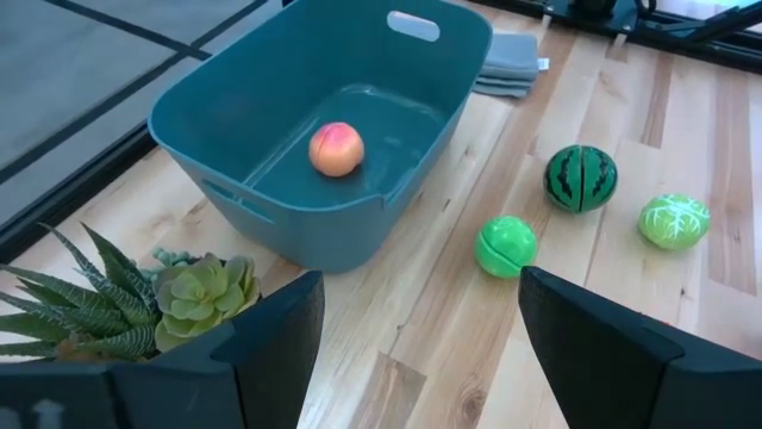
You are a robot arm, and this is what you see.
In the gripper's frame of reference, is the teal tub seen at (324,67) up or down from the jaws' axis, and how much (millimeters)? In gripper coordinates, the vertical correction needed to align with the teal tub seen at (324,67) is 68 millimeters up.
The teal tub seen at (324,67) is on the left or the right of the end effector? Pretty sure it's left.
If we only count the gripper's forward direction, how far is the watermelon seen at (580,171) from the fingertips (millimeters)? Around 240 millimeters forward.
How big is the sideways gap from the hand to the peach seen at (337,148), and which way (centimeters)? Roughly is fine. Estimate: 6 centimeters to the left.
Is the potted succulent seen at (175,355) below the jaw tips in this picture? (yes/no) Yes.
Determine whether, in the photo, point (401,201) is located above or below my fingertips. In the photo, point (401,201) is above the fingertips.
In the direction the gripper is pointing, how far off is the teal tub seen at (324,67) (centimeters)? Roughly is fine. Looks like 37 centimeters.
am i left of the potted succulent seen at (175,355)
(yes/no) no
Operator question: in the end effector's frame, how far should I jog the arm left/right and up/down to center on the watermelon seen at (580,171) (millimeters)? The gripper should go 164 millimeters to the right and 22 millimeters down.
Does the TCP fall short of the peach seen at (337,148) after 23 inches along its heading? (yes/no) no
